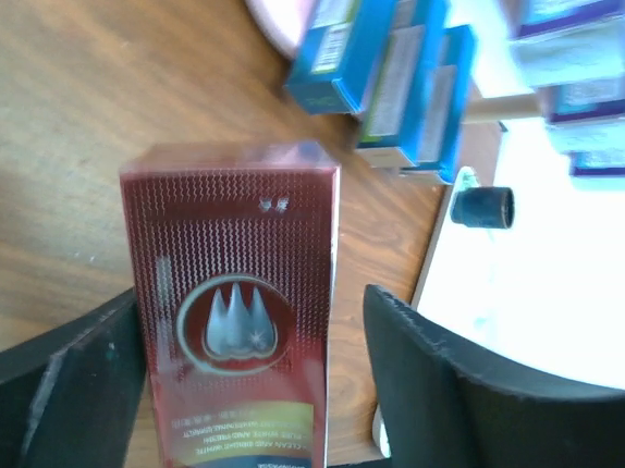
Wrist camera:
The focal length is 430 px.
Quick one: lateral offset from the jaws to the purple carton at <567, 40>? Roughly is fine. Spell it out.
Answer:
right by fourteen centimetres
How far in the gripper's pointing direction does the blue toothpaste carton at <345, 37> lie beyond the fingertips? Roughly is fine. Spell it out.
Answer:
twenty-three centimetres
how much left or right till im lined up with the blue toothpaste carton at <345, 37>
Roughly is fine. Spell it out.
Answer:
right by six centimetres
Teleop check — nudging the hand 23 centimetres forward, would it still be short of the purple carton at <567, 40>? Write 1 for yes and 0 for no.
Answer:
0
